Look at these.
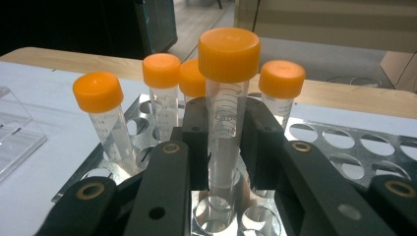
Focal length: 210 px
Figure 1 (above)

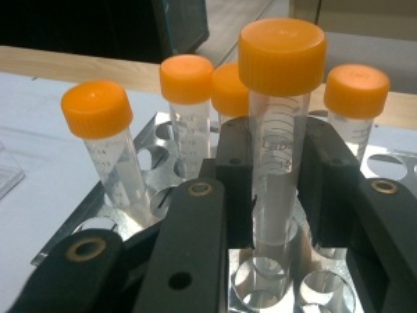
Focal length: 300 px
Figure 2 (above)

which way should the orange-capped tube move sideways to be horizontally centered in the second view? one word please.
left
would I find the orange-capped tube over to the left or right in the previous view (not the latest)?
right
